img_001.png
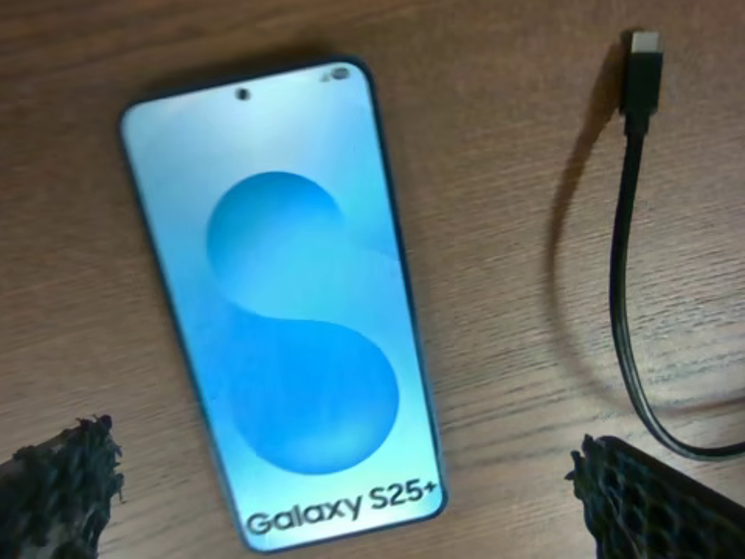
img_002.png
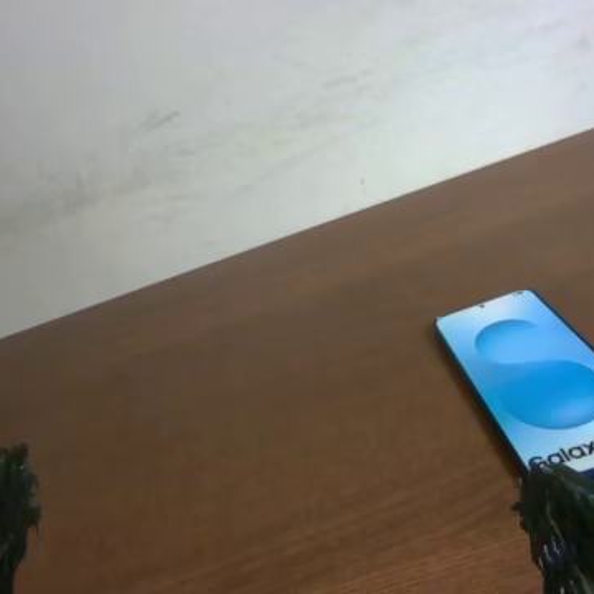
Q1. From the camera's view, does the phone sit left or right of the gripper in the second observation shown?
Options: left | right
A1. right

